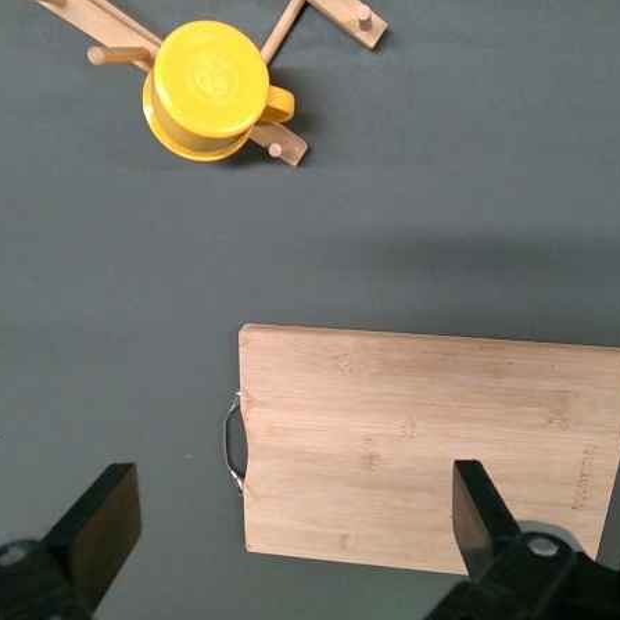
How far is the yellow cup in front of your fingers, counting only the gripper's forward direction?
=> 16.1 cm
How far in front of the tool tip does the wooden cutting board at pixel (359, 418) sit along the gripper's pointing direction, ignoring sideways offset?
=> 30.0 cm
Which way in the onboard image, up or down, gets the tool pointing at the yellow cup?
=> Up
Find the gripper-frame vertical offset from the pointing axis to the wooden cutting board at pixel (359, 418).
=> Down 7.4 cm
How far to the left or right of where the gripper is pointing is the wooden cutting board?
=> Right 3.5 cm
